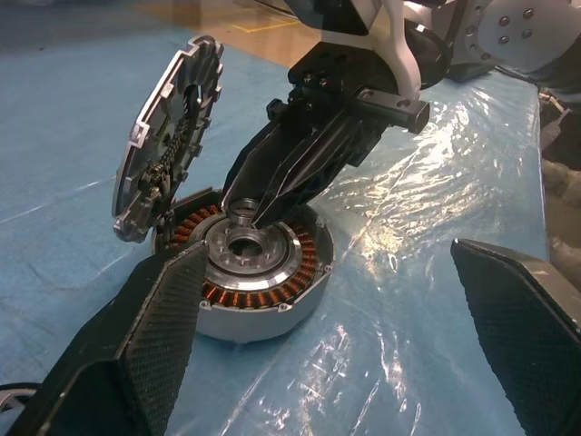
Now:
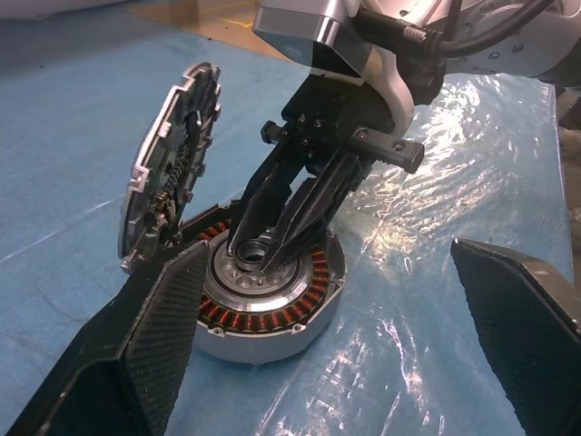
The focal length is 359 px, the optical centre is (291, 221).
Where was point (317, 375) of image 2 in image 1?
[299, 359]
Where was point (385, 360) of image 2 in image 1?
[366, 349]
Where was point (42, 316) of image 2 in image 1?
[24, 284]
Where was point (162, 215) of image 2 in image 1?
[156, 188]
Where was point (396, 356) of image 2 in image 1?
[377, 346]
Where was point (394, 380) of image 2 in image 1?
[374, 368]
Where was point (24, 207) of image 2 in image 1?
[14, 179]
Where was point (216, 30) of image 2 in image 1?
[218, 32]
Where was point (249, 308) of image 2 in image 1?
[236, 286]
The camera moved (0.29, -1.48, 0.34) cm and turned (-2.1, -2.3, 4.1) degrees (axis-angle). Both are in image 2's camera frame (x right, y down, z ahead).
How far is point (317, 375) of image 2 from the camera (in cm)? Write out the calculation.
In image 1: (299, 359)
Lens distortion: small
Without the rotation = (299, 359) rotated by (2.1, 2.3, -4.1) degrees = (323, 343)
Disparity in y = 343 - 375 = -32 px
Pixels from centre = 343 - 221 = 122 px
Depth = (focal length * move down - pixels from centre * move ahead) / disparity = (359 * (-1.48) - 122 * 0.34) / (-32) = (-531.32 - 41.48) / (-32) = -572.8 / (-32) = 17.9 cm
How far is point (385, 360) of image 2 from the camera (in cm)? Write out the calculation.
In image 1: (366, 349)
Lens distortion: small
Without the rotation = (366, 349) rotated by (2.1, 2.3, -4.1) degrees = (389, 329)
Disparity in y = 329 - 360 = -31 px
Pixels from centre = 329 - 221 = 108 px
Depth = (focal length * move down - pixels from centre * move ahead) / disparity = (359 * (-1.48) - 108 * 0.34) / (-31) = (-531.32 - 36.72) / (-31) = -568.04 / (-31) = 18.3 cm
